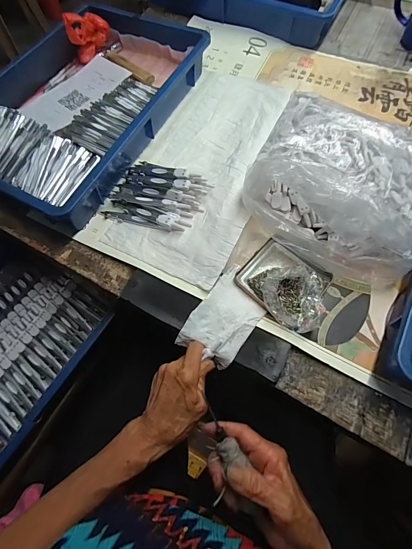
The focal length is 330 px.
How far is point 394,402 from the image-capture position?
1.289 feet

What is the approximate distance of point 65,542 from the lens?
295 millimetres

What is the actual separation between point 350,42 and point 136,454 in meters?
0.82

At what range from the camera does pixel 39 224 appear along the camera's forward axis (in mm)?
484

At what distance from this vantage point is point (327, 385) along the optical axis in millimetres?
401

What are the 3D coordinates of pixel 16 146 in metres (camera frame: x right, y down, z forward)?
(-0.294, -0.201, 0.467)

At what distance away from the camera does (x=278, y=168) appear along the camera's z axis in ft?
1.33

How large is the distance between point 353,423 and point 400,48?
0.71m

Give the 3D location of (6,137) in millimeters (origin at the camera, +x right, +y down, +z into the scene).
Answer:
(-311, -216, 468)

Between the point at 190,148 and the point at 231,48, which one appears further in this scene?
the point at 231,48

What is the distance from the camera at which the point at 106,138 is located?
0.49 meters

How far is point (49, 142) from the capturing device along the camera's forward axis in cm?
47.2

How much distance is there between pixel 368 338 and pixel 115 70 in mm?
616

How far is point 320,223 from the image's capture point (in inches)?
17.68

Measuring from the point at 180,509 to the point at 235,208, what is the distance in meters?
0.36

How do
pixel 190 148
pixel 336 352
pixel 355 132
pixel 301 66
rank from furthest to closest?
pixel 301 66 → pixel 190 148 → pixel 355 132 → pixel 336 352

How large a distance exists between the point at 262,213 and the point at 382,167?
0.17 metres

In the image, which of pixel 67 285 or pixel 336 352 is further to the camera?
pixel 67 285

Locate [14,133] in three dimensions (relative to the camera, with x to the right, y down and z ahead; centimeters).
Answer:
(-29.9, -22.0, 46.5)

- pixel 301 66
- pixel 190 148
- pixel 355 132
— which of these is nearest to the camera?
pixel 355 132

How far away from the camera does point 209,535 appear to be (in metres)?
0.36

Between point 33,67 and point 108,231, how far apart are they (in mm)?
384

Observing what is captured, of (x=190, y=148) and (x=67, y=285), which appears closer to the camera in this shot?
(x=190, y=148)
